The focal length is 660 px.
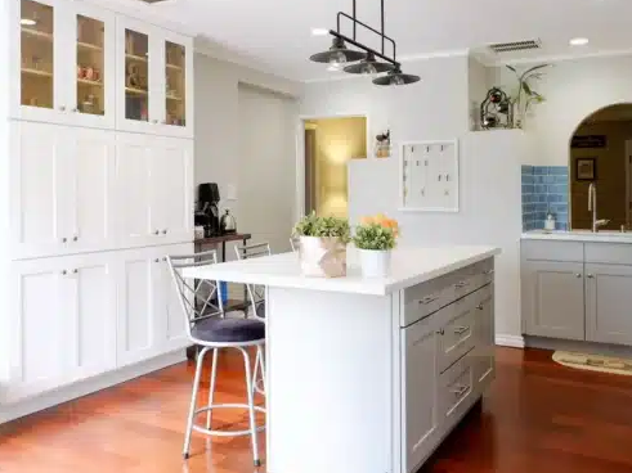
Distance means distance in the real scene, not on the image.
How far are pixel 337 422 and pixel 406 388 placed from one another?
34cm

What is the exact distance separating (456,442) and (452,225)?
2.65 m

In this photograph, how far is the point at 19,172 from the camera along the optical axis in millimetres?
3543

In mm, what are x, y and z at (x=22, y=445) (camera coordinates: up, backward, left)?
(-1047, -3269, 1469)

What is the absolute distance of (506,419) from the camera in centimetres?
372

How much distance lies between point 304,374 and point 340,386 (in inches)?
7.1

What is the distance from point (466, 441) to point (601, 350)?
237cm

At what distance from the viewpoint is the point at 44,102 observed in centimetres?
369

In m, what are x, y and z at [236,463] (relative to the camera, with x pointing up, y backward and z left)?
(-1.05, -3.05, 0.37)

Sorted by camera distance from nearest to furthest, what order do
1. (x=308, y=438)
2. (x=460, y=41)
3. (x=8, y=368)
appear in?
(x=308, y=438)
(x=8, y=368)
(x=460, y=41)

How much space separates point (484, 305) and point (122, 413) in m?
2.15

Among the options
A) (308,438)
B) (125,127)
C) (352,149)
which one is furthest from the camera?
(352,149)

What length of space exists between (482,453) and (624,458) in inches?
26.0

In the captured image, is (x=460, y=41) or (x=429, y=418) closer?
(x=429, y=418)

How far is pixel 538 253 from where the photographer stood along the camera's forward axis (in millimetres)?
5355

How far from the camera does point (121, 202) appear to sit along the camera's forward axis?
420cm

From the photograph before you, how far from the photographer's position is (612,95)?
5651mm

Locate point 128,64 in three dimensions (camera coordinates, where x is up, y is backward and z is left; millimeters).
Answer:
(1124, -4267, 1229)

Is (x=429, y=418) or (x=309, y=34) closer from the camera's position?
(x=429, y=418)

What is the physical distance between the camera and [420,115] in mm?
5820

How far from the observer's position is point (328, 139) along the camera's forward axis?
7.70 m

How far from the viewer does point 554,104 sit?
5.85m

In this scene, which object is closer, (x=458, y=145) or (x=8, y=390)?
(x=8, y=390)
